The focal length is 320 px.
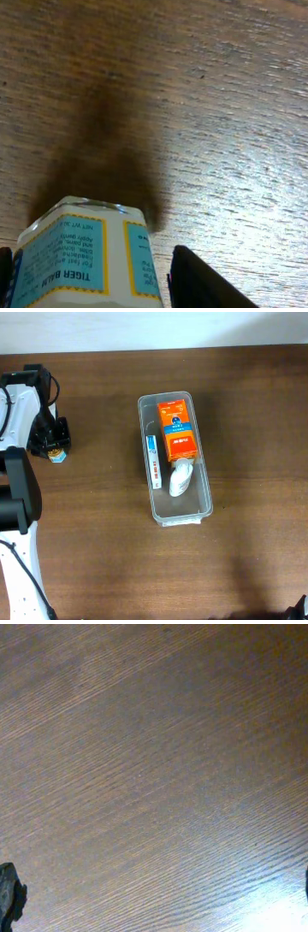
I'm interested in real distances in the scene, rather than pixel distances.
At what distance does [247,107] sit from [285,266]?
6.5 centimetres

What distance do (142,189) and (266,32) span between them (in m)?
0.05

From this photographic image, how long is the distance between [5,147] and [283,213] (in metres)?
0.08

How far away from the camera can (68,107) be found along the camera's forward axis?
7.4 centimetres

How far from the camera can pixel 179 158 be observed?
0.09m

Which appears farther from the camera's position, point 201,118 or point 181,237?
point 181,237

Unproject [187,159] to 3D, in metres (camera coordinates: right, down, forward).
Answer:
(0.008, 0.001, 0.088)

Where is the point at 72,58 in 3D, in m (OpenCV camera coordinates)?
(-0.018, -0.021, 0.068)

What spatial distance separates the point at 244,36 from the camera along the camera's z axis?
73mm

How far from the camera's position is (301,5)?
7.2cm

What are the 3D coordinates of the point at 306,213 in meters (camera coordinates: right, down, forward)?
(0.045, 0.018, 0.106)

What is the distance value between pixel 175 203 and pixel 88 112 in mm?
38

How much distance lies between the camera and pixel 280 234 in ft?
0.36

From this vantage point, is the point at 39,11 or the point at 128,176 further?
the point at 128,176

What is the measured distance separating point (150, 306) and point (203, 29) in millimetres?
59

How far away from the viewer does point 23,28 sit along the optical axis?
2.48 inches

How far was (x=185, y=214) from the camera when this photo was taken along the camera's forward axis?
0.10 metres

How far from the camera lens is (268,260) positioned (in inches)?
4.59

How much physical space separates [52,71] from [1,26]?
1.4cm

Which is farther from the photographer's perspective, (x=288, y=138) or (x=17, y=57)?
(x=288, y=138)

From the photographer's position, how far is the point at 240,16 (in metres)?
0.07
